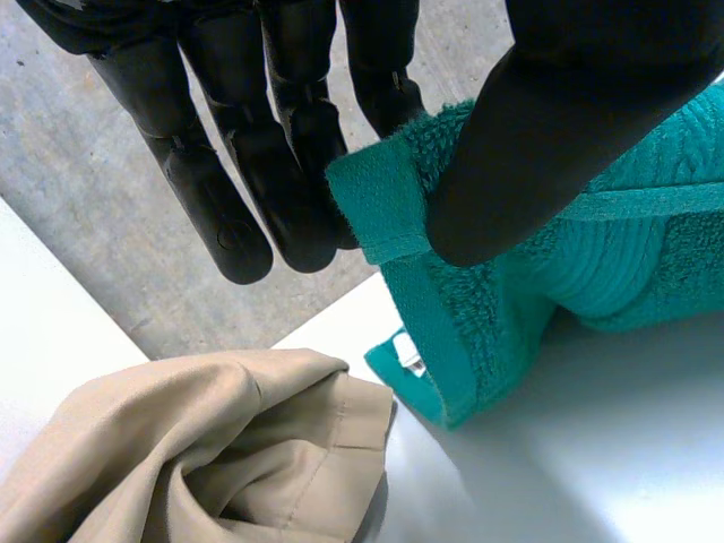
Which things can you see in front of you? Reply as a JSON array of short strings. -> ["black robotic hand", "teal towel", "beige cloth", "white table", "grey concrete floor"]
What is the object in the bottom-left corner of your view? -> A crumpled beige cloth
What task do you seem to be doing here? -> Handling or sorting fabric items
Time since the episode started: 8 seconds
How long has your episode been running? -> 8 seconds
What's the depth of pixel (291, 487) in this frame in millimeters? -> around 223 mm
